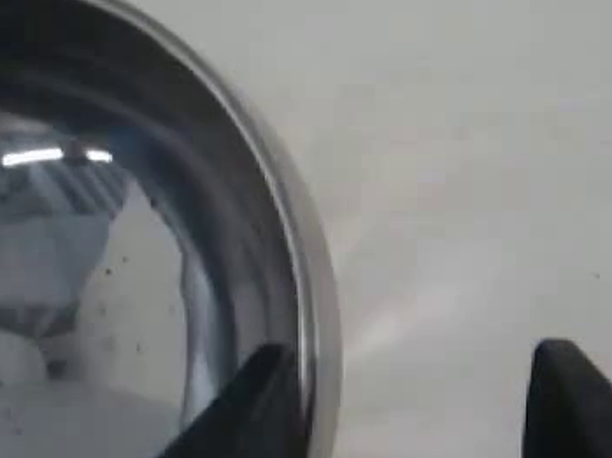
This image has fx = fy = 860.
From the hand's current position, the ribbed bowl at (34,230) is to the left.
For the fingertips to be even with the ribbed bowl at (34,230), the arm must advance 5.5 cm.
